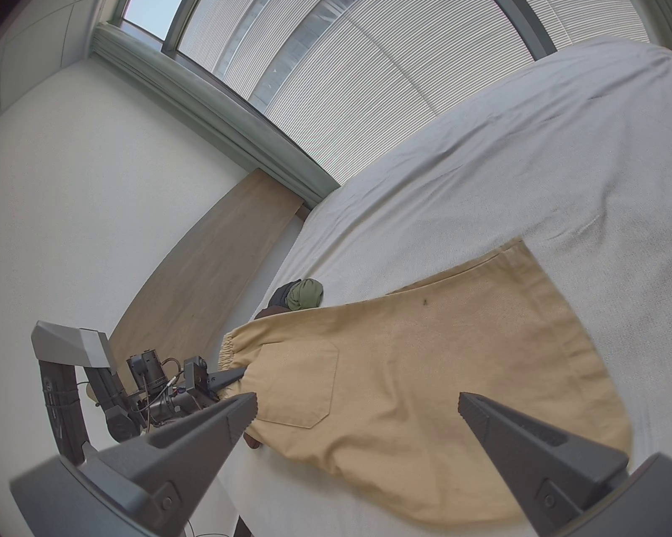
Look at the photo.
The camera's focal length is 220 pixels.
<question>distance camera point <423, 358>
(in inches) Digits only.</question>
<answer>8.8</answer>
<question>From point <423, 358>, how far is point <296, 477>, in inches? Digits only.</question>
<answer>10.1</answer>
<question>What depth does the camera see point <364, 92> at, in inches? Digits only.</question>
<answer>38.3</answer>
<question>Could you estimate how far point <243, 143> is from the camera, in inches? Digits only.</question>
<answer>47.5</answer>
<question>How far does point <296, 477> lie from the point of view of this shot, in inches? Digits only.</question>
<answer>9.2</answer>
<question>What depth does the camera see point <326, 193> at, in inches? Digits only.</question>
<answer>54.8</answer>
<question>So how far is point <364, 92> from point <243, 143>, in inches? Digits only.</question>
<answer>30.0</answer>
